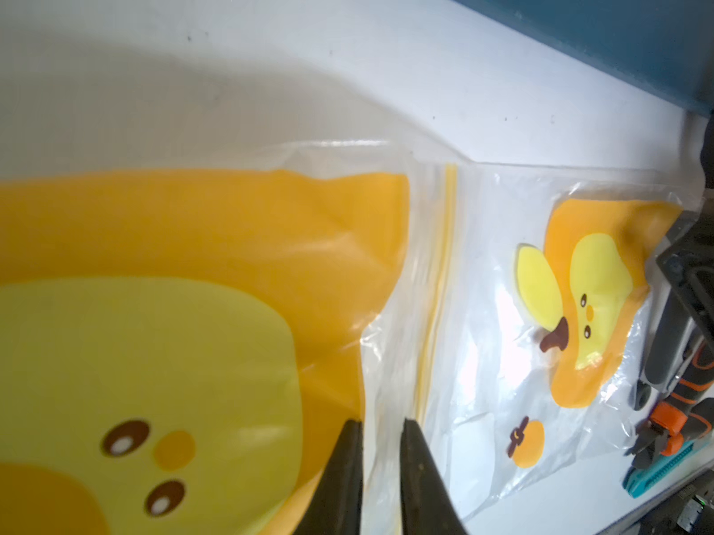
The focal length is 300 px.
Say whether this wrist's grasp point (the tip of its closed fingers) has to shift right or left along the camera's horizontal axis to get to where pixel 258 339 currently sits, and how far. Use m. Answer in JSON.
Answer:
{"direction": "left", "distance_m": 0.039}

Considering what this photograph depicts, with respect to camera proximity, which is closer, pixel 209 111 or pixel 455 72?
pixel 209 111

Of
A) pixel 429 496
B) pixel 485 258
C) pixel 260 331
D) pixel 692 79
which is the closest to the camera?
pixel 429 496

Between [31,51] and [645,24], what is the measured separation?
0.216 m

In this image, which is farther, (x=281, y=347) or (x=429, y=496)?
(x=281, y=347)

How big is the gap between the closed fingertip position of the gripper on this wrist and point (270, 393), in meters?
0.039

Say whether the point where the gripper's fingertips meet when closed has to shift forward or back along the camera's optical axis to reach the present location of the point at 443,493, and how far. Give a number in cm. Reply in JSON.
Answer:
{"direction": "back", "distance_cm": 2.9}

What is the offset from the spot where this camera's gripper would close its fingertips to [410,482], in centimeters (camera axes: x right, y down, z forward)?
(0.4, -0.3, -2.6)

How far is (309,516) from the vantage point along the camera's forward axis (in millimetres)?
63

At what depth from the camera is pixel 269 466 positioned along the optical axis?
0.107m

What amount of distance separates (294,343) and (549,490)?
0.709ft

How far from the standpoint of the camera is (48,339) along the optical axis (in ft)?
0.253

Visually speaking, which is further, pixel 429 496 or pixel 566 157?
pixel 566 157

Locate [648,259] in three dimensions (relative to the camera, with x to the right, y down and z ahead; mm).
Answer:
(188, -5, 176)

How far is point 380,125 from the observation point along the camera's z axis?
0.309 ft

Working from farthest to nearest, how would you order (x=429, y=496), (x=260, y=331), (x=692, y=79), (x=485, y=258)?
(x=692, y=79) → (x=485, y=258) → (x=260, y=331) → (x=429, y=496)

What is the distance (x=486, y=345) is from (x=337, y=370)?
75 millimetres

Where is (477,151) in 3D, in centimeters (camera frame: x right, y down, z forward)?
(4.6, -4.1, 11.0)

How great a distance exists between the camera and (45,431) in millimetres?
81

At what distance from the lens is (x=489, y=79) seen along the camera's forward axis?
0.105 metres

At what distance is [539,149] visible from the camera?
12.1cm

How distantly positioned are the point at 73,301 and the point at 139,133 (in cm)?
4.0

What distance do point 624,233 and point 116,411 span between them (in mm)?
238

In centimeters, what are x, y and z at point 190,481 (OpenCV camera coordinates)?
(-5.1, 6.2, 9.7)

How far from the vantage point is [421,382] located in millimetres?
130

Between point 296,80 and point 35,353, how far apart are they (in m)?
0.089

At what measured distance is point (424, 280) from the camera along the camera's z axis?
4.60 inches
